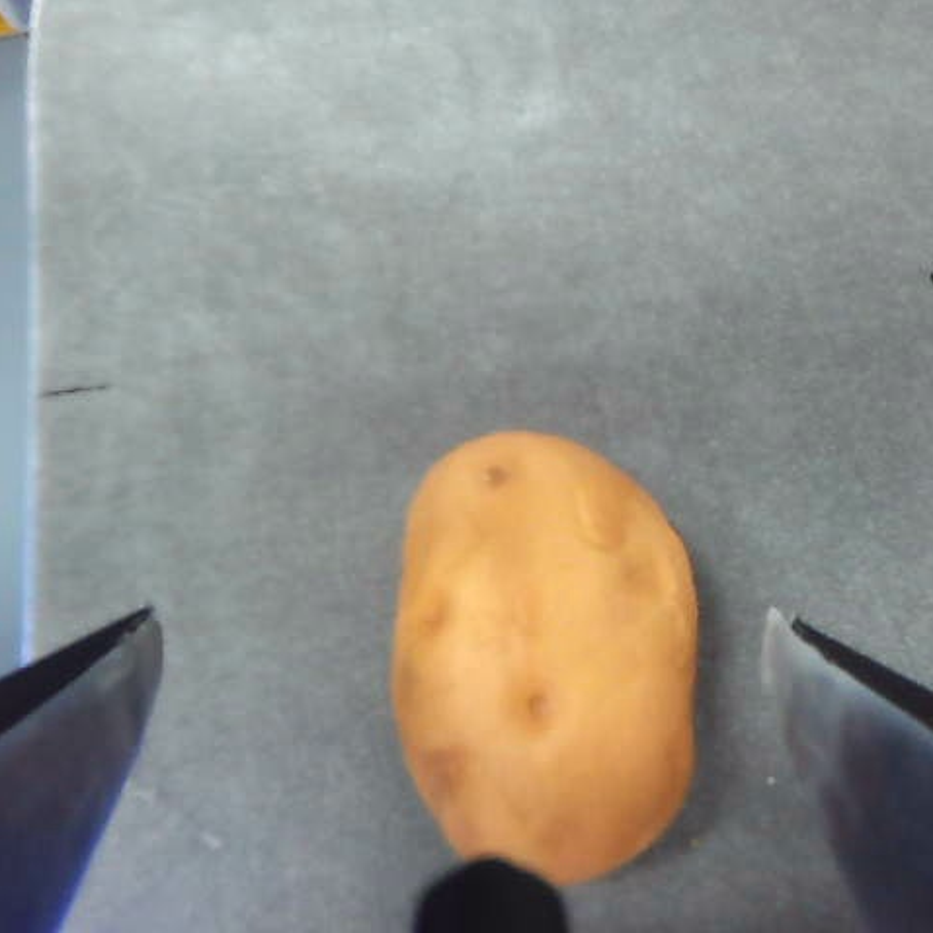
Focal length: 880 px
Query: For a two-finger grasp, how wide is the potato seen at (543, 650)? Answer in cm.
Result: It's about 5.7 cm across.
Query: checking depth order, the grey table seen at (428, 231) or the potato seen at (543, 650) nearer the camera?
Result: The potato is closest.
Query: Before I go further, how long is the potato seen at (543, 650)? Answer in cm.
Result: Roughly 8.2 cm.
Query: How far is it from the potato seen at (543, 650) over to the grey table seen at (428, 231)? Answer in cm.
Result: Approximately 14.3 cm.
